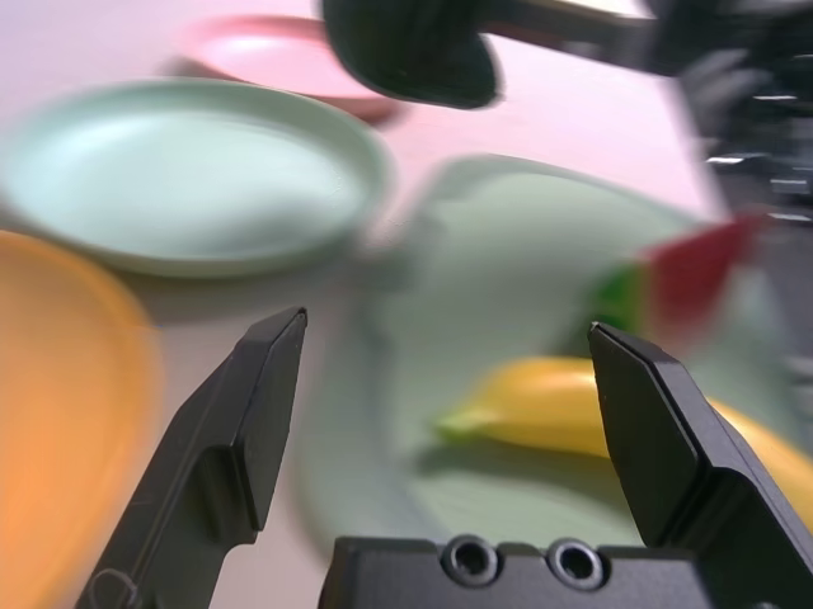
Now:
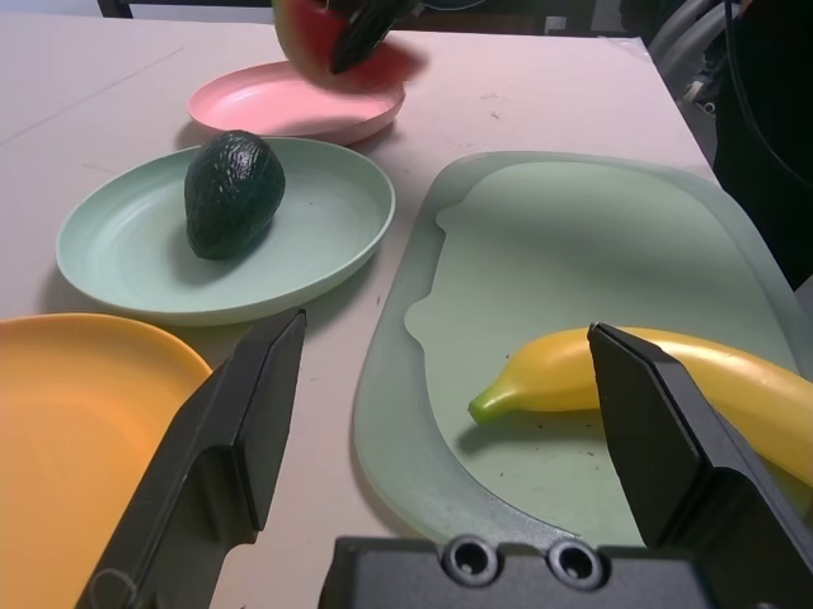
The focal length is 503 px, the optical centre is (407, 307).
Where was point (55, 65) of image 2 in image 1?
out of view
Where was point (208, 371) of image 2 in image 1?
[137, 325]
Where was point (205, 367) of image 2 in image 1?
[134, 320]
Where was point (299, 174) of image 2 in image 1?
[292, 133]
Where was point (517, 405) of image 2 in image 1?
[489, 432]
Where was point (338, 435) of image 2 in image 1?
hidden
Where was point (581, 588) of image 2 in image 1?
on the gripper
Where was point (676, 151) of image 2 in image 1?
[690, 195]
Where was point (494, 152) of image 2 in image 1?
[505, 157]
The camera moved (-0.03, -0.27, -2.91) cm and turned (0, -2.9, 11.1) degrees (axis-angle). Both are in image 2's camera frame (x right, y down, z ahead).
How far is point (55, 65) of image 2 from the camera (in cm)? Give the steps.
Same point in image 1: out of view, so can't triangulate
Depth ≈ 59.1 cm
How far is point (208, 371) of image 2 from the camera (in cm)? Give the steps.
Same point in image 1: (137, 325)
Lens distortion: small
Corrected for the turn = (137, 325) rotated by (0, 2.9, -11.1) degrees = (177, 372)
Parallax in x = 177 − 208 = -31 px
Pixels from centre = 177 − 407 = -230 px
Depth = (focal length × move right − pixels from centre × move ahead) / parallax = (503 × (-0.03) − (-230) × (-2.91)) / (-31) = (-15.09 − 669.3) / (-31) = -684.39 / (-31) = 22.1 cm
